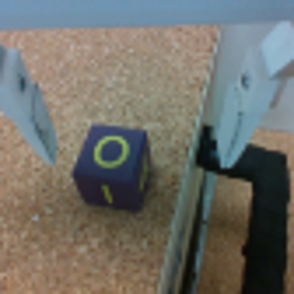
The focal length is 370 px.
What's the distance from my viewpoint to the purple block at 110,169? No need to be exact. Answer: 20 centimeters
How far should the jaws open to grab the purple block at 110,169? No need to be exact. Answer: 4 centimeters
